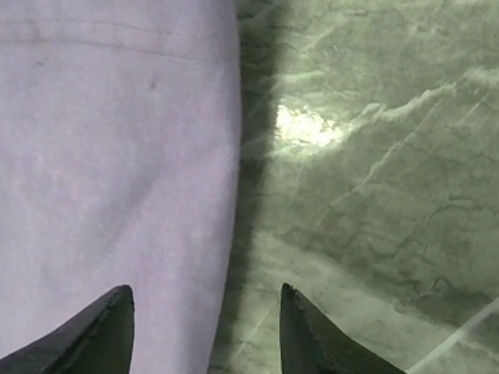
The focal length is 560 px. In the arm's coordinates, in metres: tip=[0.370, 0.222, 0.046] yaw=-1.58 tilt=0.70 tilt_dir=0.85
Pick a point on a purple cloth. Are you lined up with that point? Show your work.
Purple cloth: at (6, 116)
Where the gripper would land, going straight down: (265, 252)
Offset right in the image ~ -0.089 m
Offset up in the image ~ 0.035 m
Image right, in the arm's axes = (cos(yaw), sin(yaw)) = (cos(-1.58), sin(-1.58)) = (-0.009, -1.000)
Image up, in the arm's axes = (-sin(yaw), cos(yaw)) = (1.000, -0.009)
Move = offset right * image right + offset up * image up = -0.089 * (-0.009, -1.000) + 0.035 * (1.000, -0.009) = (0.036, 0.089) m
Goal = tip + move = (0.370, 0.222) + (0.036, 0.089) = (0.406, 0.311) m
Distance to move = sqrt(0.036**2 + 0.089**2) = 0.096 m
Lined up (within 0.02 m)? 0.096 >= 0.02, so no
